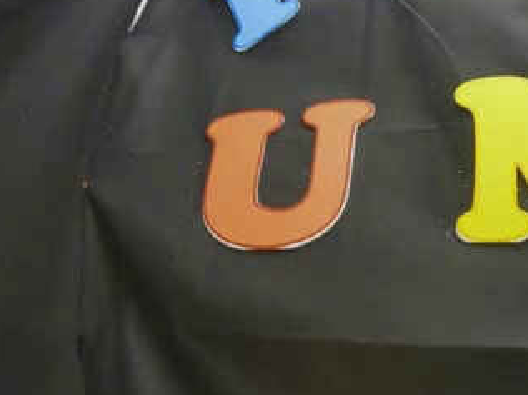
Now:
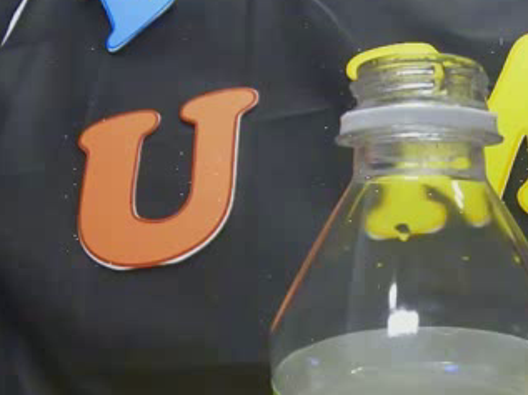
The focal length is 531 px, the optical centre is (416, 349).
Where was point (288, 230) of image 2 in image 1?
[394, 232]
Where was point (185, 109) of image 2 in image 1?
[307, 113]
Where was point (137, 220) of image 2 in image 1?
[258, 207]
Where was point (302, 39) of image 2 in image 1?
[415, 60]
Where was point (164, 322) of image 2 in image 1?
[275, 300]
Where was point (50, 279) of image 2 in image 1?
[171, 250]
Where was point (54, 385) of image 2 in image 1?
[162, 346]
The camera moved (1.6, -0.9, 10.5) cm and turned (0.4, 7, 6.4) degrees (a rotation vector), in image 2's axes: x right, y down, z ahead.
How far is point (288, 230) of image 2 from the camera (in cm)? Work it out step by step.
Match in image 1: (394, 232)
Lens distortion: too large to triangulate
Depth ≈ 62.6 cm
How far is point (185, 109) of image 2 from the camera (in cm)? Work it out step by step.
Match in image 1: (307, 113)
Lens distortion: too large to triangulate
Depth ≈ 62.7 cm
